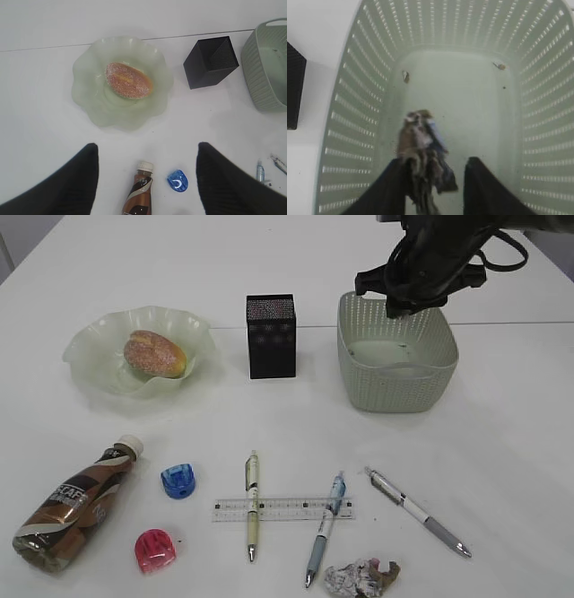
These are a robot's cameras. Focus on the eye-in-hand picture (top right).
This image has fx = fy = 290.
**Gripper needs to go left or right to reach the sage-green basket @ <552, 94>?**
I'm going with right.

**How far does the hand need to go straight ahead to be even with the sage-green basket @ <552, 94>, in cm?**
9.9 centimeters in the pointing direction.

